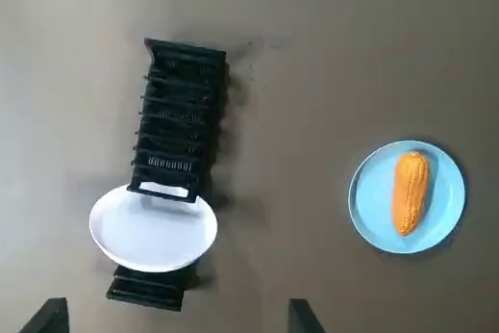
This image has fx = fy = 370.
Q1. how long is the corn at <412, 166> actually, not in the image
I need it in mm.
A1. around 133 mm

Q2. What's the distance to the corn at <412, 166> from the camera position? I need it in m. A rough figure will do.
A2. around 0.57 m

